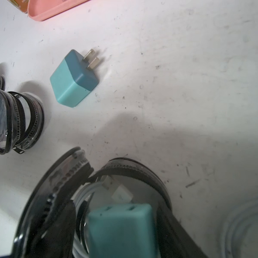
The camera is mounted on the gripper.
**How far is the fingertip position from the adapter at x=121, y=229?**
Estimated at 1.4 centimetres.

